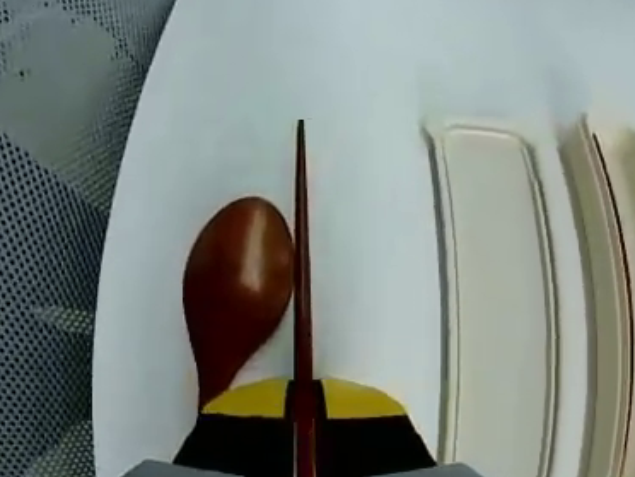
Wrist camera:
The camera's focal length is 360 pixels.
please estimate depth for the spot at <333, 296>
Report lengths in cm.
13.6 cm

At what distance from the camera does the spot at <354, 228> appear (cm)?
14.4 cm

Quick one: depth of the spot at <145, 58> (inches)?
7.2 in

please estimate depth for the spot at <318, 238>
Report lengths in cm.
14.3 cm

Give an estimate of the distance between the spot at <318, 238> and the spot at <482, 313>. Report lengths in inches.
2.9 in

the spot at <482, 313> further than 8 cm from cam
yes

